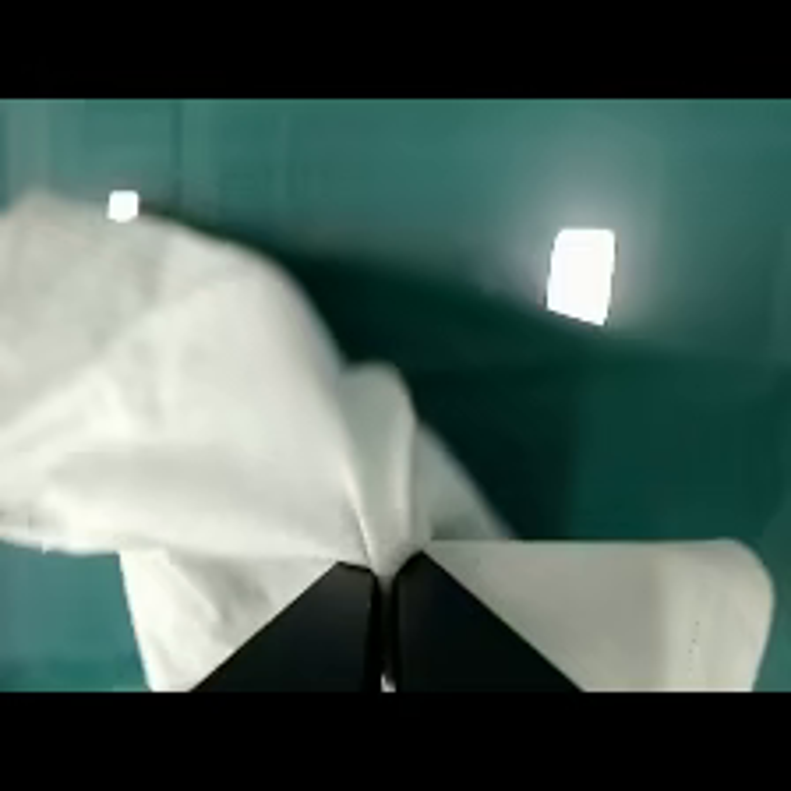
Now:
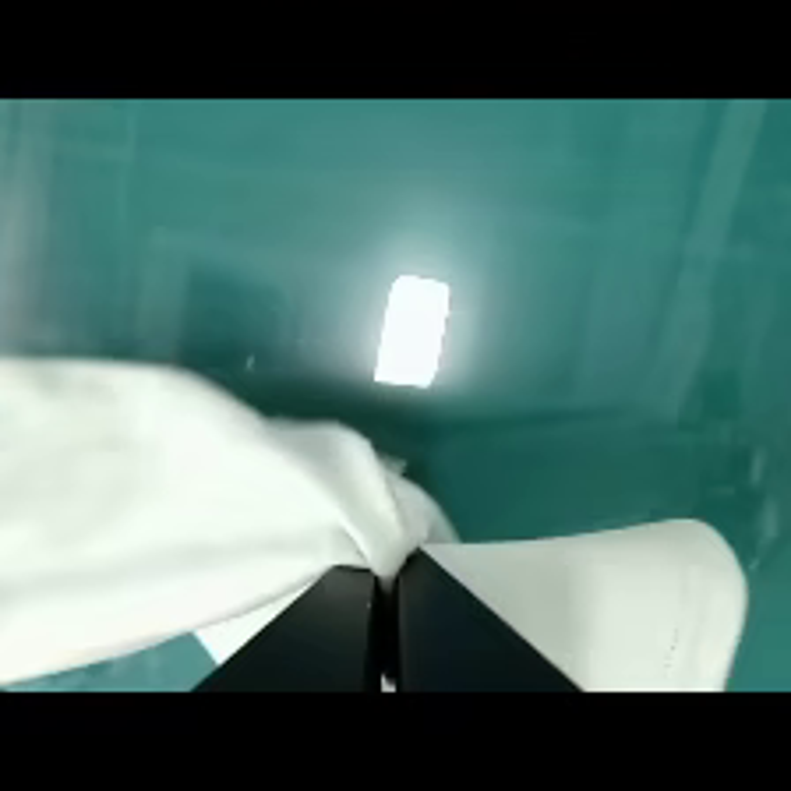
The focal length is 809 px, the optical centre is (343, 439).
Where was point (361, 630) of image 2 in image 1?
on the gripper
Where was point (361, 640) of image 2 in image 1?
on the gripper
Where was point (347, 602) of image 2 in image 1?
on the gripper
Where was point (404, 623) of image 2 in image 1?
on the gripper
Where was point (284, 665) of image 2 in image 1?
on the gripper
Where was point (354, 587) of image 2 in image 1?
on the gripper
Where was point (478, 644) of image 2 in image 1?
on the gripper
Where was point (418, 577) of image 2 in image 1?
on the gripper
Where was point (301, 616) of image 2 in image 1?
on the gripper
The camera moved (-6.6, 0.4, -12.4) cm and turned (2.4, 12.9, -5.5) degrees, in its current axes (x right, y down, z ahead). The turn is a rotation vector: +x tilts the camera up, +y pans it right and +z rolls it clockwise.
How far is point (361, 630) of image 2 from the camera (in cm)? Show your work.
In image 1: it moves with the camera, so can't triangulate
Depth by eye ≈ 12.3 cm
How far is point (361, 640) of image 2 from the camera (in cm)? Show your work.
In image 1: it moves with the camera, so can't triangulate
Depth by eye ≈ 12.1 cm
